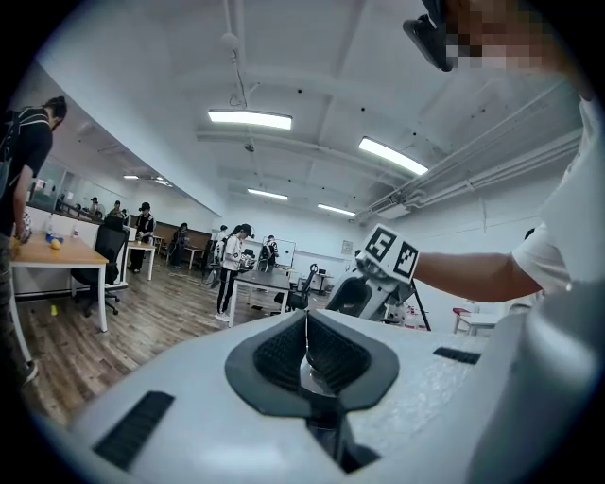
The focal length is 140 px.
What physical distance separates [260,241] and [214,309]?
3391mm

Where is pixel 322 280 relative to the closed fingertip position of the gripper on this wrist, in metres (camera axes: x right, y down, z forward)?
(0.728, 1.510, 5.350)

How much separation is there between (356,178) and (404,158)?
1.942 metres

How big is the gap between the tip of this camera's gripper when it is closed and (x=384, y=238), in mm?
188

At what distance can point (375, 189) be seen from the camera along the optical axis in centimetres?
386.5

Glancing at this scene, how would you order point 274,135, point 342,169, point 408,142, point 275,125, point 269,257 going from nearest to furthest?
1. point 275,125
2. point 408,142
3. point 274,135
4. point 342,169
5. point 269,257

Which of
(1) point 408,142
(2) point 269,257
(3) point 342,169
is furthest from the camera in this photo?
(2) point 269,257

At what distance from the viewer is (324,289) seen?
17.825ft

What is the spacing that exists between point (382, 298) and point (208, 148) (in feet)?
16.202

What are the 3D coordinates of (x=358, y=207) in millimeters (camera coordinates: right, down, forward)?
(2000, -1212, 4969)

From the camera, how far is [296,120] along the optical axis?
91.58 inches

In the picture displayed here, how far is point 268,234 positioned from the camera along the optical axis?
5410 millimetres

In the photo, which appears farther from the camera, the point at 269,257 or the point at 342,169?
the point at 269,257

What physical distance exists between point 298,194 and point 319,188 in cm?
87.9

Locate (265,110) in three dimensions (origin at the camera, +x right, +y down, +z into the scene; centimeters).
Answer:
(-75.0, -252.1, 213.4)

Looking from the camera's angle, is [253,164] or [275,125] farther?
[253,164]

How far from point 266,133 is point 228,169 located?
2207 mm

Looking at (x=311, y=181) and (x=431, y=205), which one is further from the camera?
(x=311, y=181)

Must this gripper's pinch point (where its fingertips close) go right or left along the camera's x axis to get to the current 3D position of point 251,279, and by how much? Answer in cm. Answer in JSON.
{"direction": "left", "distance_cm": 78.3}

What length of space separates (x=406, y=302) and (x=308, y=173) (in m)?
4.399

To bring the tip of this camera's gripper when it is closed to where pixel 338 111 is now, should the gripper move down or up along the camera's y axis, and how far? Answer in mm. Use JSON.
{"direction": "up", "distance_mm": 2363}

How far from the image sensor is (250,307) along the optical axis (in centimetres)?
277.0

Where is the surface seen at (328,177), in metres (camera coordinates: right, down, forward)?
(0.699, -1.816, 3.860)

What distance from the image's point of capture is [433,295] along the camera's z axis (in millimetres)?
2382

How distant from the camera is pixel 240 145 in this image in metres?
3.061

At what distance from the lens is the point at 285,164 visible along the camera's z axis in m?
3.609

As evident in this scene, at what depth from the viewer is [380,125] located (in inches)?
80.19
